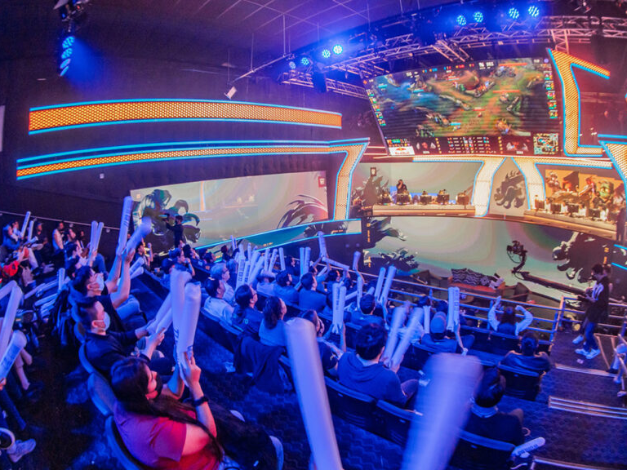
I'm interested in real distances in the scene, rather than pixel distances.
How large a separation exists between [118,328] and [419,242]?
10030 millimetres

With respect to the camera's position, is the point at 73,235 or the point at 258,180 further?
the point at 258,180

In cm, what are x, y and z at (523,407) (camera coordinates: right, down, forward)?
(180, 147, 319)

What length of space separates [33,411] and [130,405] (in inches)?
78.4

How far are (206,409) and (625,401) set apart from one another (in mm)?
3482

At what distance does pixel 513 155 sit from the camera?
9531 millimetres

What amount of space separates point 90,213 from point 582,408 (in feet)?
28.3

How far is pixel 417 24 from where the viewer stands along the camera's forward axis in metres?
5.94

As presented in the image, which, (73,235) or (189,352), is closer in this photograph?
(189,352)

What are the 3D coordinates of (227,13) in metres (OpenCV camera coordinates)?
(-1.48, -3.88, 6.86)

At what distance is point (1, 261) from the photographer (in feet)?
16.1

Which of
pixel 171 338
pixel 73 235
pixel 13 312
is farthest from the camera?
pixel 73 235

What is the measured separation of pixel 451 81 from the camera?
8.22 m

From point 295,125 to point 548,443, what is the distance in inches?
388

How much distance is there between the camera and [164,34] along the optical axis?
759 cm

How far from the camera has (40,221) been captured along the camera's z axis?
294 inches

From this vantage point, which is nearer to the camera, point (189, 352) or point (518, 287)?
point (189, 352)

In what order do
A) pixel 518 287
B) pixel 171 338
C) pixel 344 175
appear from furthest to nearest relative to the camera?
pixel 344 175
pixel 518 287
pixel 171 338

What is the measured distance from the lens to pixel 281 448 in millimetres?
2216

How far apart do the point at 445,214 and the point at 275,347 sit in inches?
367

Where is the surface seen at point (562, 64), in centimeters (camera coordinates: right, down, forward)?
(474, -325, 706)

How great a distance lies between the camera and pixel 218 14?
22.6ft

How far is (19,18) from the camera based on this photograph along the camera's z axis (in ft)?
20.4
